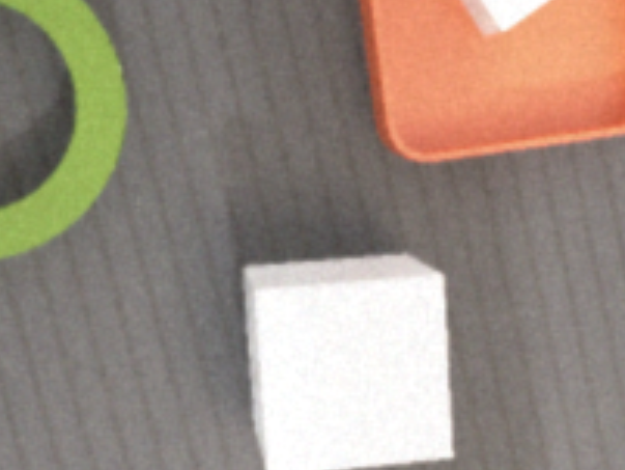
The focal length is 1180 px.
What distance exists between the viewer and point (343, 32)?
1.486ft

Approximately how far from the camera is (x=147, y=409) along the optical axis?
0.46 meters

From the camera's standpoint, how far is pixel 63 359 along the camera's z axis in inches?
17.80

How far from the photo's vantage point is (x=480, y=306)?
471 mm

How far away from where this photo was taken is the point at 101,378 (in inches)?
17.90

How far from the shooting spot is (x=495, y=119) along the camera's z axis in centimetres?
46.1

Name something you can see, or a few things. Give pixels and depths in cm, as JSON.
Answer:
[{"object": "tray", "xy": [542, 57], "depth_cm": 46.0}]
